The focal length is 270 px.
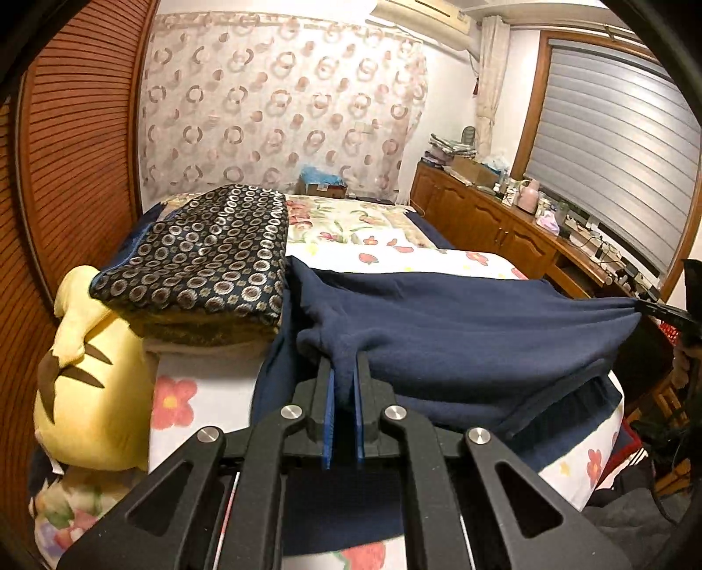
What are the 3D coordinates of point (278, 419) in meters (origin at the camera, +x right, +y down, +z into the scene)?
(-0.020, 0.037, 0.073)

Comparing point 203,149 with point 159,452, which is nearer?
point 159,452

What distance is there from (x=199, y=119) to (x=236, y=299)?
1951 mm

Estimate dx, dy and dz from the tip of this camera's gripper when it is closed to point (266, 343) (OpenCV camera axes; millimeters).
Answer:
(-70, 10, 105)

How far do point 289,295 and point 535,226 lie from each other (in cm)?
151.7

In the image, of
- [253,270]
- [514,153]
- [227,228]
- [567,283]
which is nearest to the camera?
[253,270]

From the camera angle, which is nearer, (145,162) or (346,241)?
(346,241)

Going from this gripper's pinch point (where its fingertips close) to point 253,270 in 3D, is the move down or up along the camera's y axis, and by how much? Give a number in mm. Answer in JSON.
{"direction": "up", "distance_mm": 56}

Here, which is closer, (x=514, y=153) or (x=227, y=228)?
(x=227, y=228)

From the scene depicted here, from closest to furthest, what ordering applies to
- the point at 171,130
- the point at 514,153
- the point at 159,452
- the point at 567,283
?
1. the point at 159,452
2. the point at 567,283
3. the point at 171,130
4. the point at 514,153

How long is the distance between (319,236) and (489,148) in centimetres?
175.0

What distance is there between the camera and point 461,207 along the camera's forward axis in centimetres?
172.0

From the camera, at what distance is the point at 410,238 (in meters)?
1.22

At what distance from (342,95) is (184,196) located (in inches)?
52.83

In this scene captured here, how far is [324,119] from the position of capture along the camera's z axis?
170.0 cm

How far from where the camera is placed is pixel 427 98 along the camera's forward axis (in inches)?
68.04

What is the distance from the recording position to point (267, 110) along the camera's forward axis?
1.53 meters

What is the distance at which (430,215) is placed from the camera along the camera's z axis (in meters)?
2.07

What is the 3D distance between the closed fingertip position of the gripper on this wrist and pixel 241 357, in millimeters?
141

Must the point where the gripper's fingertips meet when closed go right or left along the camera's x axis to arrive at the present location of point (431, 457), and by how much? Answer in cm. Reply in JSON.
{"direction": "right", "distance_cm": 2.2}

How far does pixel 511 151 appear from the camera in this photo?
5.186ft

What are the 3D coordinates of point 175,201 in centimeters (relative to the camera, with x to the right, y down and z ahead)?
(-79.5, -43.6, 103.8)

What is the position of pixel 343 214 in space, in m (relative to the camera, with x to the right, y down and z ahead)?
(-0.003, -0.395, 1.298)

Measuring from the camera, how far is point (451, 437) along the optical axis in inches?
2.68

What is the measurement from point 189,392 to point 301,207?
1194mm

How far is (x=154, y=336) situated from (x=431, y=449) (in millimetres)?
246

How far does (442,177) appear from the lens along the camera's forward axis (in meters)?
1.86
